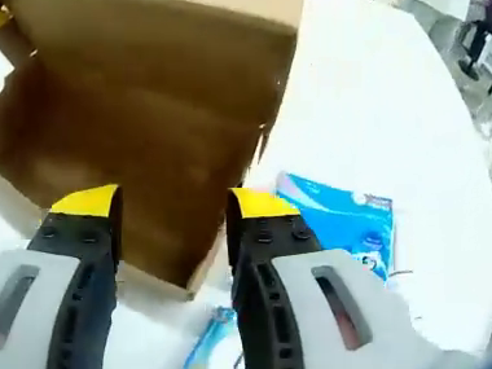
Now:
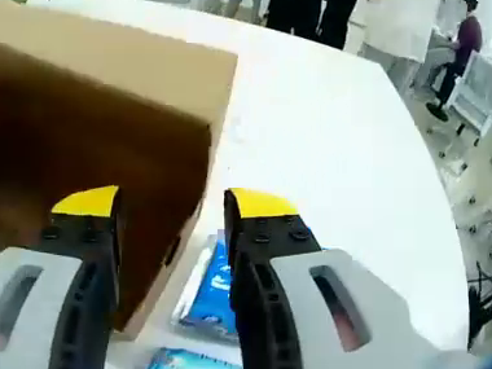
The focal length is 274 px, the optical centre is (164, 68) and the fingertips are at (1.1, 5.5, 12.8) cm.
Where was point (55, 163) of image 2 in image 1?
[101, 121]
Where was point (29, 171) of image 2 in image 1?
[74, 133]
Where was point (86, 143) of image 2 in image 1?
[133, 98]
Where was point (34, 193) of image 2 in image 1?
[81, 152]
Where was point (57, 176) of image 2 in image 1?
[105, 135]
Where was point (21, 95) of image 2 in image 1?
[62, 57]
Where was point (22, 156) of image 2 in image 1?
[67, 116]
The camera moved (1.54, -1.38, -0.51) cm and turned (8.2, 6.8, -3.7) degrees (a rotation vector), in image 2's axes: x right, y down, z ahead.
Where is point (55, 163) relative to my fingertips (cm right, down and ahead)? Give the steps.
Same point in image 1: (101, 121)
Lens distortion: too large to triangulate
Depth ≈ 30.1 cm
Right of the camera ≈ -13.5 cm
Down from the camera ≈ 11.7 cm
Offset = (right, down, depth) - fingertips = (-13.5, 11.7, 30.1) - (1.1, 5.5, 12.8) = (-14.6, 6.2, 17.3) cm
Between the fingers? no
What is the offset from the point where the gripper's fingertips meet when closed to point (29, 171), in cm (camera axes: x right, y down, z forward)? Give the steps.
Same point in image 1: (74, 133)
Lens distortion: too large to triangulate
Depth ≈ 28.9 cm
Right of the camera ≈ -16.7 cm
Down from the camera ≈ 12.7 cm
Offset = (right, down, depth) - fingertips = (-16.7, 12.7, 28.9) - (1.1, 5.5, 12.8) = (-17.8, 7.2, 16.1) cm
Between the fingers? no
